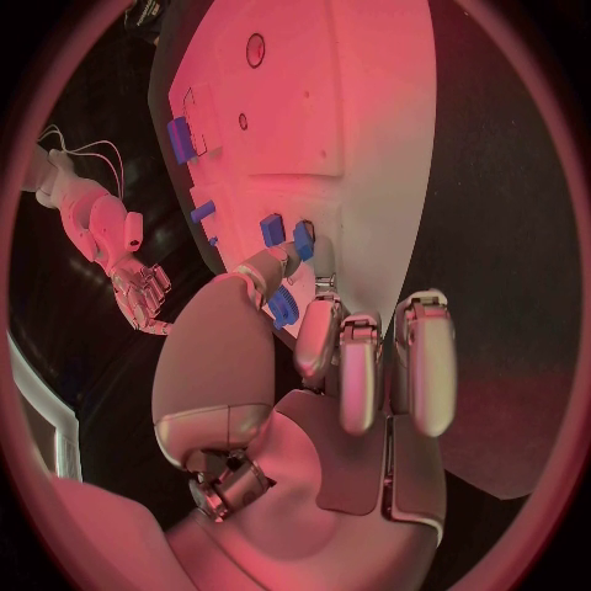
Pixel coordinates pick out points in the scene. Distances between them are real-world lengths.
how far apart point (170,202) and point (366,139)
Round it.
approximately 1.16m
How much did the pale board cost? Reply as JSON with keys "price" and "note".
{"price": null, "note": "can't tell the price from the photo"}
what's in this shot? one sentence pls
A robot hand is reaching to a pale board with small blue parts on it, while a second robot arm sits off to the left, all under pinkish-red light.
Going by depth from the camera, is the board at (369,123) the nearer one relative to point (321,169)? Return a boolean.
true
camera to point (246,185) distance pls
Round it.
approximately 0.16m
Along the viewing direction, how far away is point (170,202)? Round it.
approximately 0.80m
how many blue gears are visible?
Just one.
